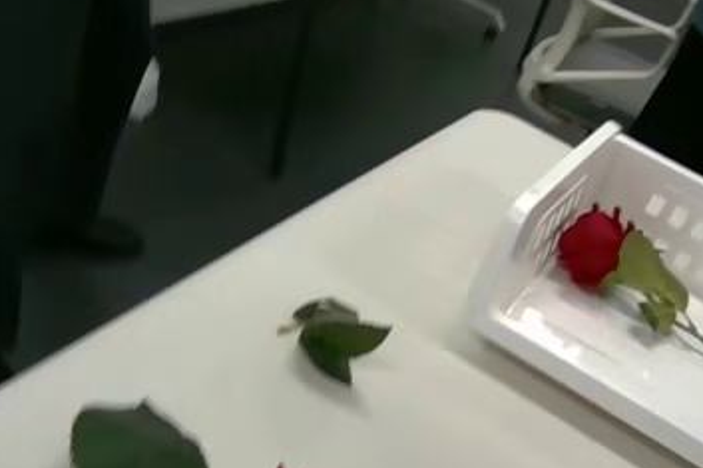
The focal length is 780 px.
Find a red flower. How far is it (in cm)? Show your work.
Pixel: (590, 249)
Opposite edges: (569, 276), (620, 214)
Apparent size = sqrt((620 - 569)^2 + (276 - 214)^2) = 80 px
Actual size ≈ 7.3 cm
Distance = focal length * actual size / apparent size = 780 * 7.3 / 80 = 71.2 cm
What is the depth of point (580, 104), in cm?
198.1
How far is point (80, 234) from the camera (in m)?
1.63
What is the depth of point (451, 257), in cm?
72.1
